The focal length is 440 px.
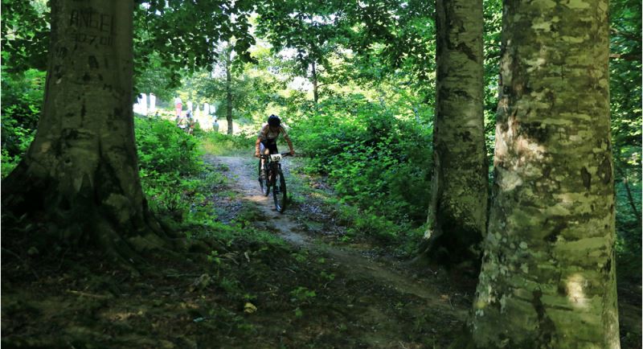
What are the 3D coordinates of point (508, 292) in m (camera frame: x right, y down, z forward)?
(1.24, 0.78, 2.95)

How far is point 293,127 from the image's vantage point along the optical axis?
72.5 ft

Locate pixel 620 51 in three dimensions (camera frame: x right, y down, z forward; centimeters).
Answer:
(503, -208, 747)

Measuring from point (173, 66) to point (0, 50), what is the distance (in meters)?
3.16

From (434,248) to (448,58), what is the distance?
112 inches

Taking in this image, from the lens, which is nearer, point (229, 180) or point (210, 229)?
point (210, 229)

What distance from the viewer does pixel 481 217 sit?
668cm

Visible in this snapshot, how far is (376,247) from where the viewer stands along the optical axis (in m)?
8.20

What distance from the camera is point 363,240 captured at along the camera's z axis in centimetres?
859

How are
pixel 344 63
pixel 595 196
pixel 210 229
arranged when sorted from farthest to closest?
pixel 344 63
pixel 210 229
pixel 595 196

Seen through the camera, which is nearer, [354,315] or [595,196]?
[595,196]

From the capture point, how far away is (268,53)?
2584cm

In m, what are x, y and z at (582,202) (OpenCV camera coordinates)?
(1.60, 0.17, 2.73)

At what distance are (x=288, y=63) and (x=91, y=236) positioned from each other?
2157 cm

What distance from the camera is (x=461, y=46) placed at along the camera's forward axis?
643 centimetres

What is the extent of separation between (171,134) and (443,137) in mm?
10040

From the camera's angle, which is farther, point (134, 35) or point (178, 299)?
point (134, 35)

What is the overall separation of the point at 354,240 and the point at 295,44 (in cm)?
470

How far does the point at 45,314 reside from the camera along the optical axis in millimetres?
3025

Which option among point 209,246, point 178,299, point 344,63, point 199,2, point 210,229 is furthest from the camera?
point 344,63

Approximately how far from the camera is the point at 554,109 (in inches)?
107

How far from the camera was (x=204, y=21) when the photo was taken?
8.93m

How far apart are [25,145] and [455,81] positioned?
32.5ft
